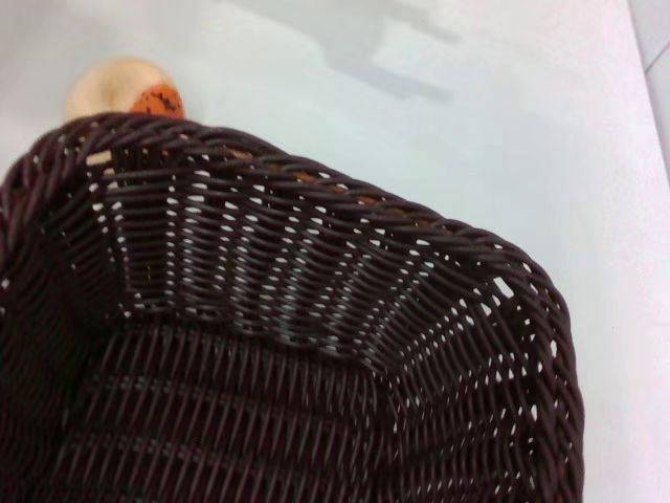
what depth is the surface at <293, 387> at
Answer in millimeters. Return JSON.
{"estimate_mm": 370}
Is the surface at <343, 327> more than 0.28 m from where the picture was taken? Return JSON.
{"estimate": true}
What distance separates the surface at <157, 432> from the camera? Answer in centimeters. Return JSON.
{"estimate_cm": 34}
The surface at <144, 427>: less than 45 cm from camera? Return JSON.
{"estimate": true}
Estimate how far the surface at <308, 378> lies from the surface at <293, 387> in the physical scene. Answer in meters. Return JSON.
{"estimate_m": 0.01}
